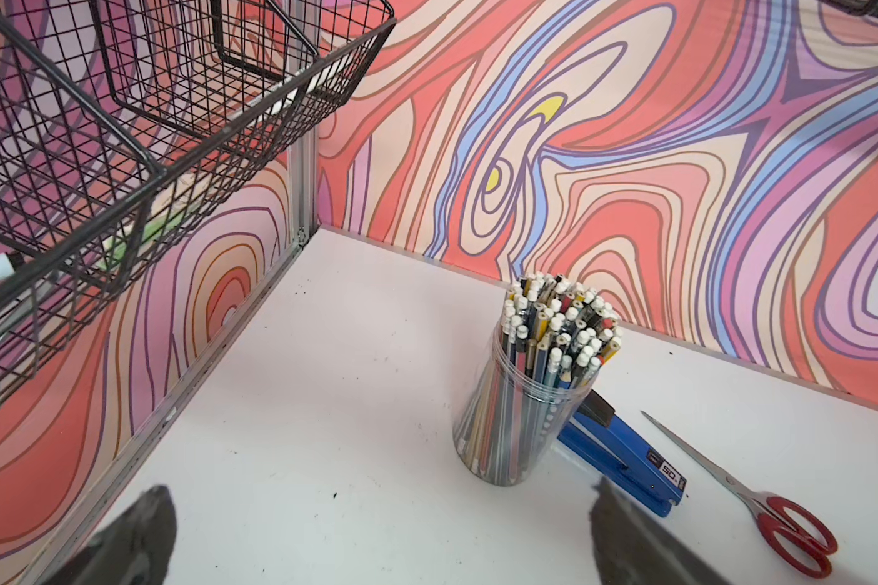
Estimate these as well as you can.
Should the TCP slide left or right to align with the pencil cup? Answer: Right
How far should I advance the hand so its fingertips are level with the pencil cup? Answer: 19.3 centimetres
